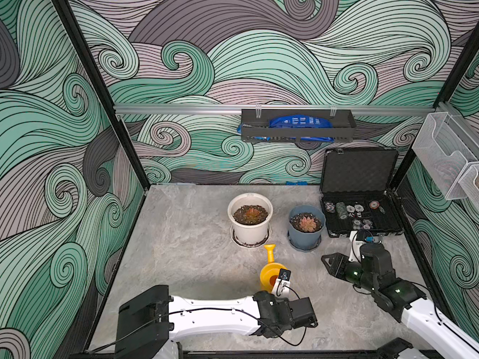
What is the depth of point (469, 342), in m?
0.466
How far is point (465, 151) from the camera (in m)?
0.807
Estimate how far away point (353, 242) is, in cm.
72.5
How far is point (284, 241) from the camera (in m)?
1.034
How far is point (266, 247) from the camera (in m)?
0.885
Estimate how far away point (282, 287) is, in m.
0.684
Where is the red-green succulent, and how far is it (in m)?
(250, 215), 0.980 m
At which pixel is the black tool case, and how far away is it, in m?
(355, 198), 1.138 m
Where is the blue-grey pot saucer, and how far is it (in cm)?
(318, 243), 102.1 cm
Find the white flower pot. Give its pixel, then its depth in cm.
(250, 214), 98.0 cm
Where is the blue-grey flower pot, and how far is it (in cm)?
(303, 241), 98.2 cm
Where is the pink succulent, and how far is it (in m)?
(304, 222), 0.965 m
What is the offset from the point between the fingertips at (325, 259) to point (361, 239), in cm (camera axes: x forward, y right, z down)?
-9.6, 7.4, -7.3
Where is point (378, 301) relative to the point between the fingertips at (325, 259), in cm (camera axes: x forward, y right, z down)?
-22.1, 6.5, 5.2
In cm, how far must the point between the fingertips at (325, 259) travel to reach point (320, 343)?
25.6
